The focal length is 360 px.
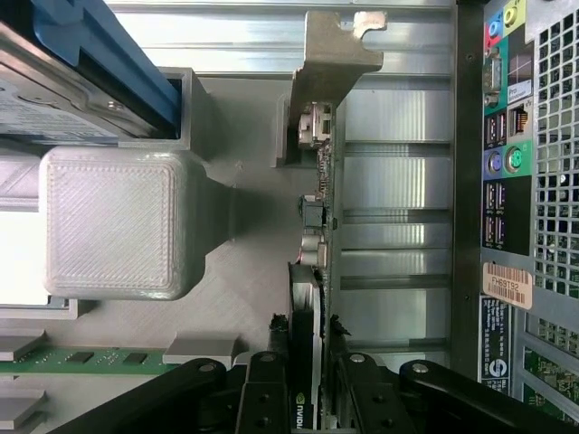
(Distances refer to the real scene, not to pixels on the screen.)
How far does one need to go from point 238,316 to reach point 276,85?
0.446 ft

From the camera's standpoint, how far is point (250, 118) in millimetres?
204

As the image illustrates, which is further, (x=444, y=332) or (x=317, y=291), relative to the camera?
(x=444, y=332)

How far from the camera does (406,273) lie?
215 millimetres

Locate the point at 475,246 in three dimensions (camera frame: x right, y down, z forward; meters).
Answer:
(0.105, 0.014, 0.198)

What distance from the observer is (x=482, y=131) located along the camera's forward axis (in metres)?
0.20

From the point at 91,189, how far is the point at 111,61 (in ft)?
0.19

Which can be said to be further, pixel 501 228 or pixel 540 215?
pixel 501 228

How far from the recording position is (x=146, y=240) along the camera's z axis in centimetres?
6.4

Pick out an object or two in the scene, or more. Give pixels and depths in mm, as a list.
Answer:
- gpu (308, 298): 133 mm

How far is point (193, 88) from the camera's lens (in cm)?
16.5

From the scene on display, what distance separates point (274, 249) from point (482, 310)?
12.3cm

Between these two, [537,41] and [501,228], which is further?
[501,228]

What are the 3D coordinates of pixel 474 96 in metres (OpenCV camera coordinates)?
(0.102, -0.069, 0.194)

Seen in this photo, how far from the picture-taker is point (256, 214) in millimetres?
206

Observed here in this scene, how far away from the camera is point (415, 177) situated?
0.21 m

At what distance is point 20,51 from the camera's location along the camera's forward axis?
0.257 ft

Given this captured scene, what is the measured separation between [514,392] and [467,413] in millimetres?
152
